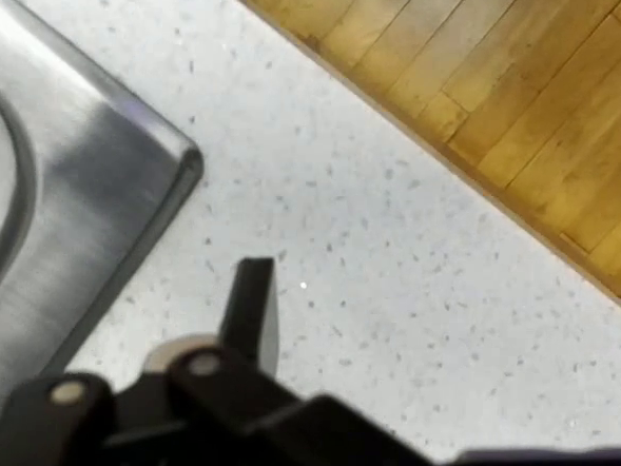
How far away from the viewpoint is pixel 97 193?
0.241 m

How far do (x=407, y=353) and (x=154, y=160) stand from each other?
0.107 m

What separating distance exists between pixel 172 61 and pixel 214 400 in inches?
5.84

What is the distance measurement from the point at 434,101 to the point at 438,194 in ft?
2.941

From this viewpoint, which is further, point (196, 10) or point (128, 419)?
point (196, 10)

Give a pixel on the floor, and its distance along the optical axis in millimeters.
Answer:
[604, 142], 1141 millimeters

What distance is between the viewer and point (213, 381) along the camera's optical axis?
0.111 metres

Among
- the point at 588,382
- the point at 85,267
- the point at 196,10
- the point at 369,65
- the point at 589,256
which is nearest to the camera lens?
the point at 196,10

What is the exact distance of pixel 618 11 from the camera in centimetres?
107.5

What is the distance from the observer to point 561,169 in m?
1.154

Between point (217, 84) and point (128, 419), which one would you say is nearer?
point (128, 419)

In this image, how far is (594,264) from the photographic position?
1.209m

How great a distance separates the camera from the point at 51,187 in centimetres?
24.0

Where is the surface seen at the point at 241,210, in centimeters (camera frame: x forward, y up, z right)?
(24.7, 0.7, -2.2)

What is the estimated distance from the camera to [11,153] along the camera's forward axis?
24.3 cm

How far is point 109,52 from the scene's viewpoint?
23.1 cm

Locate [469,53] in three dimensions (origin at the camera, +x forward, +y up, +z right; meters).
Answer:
(1.091, 0.259, 0.230)

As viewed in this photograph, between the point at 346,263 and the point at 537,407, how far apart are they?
88 millimetres
